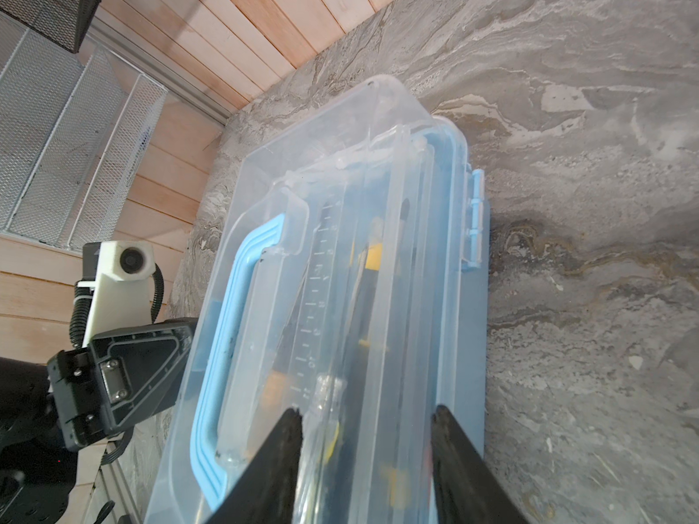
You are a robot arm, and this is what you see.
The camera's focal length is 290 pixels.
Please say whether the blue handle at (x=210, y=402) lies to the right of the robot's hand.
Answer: no
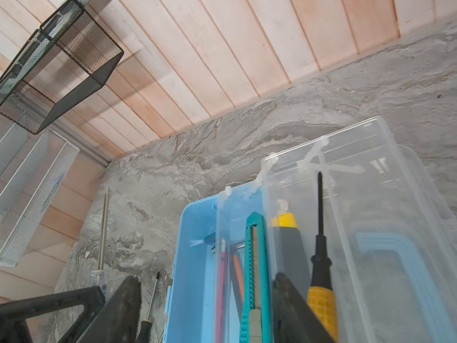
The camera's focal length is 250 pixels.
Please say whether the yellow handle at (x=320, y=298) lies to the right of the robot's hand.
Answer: yes
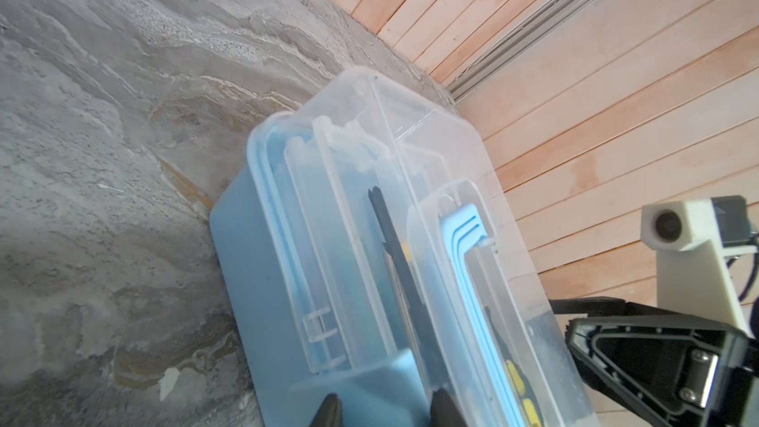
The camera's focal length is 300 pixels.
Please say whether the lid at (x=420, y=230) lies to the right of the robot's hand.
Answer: yes
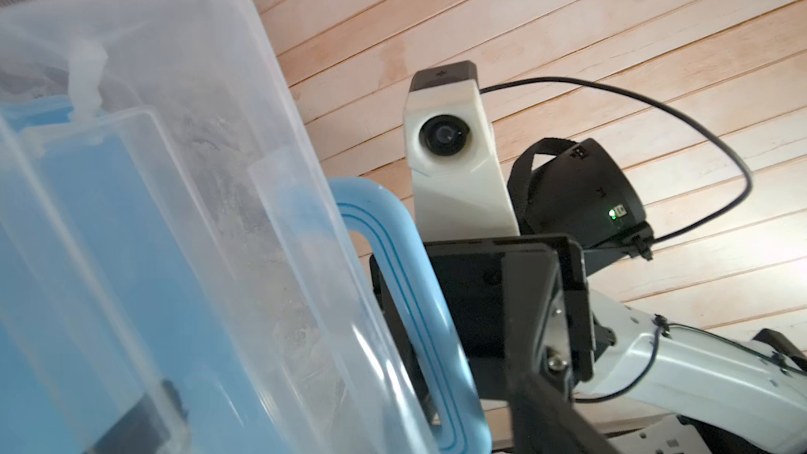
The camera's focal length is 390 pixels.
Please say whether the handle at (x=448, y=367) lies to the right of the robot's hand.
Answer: yes
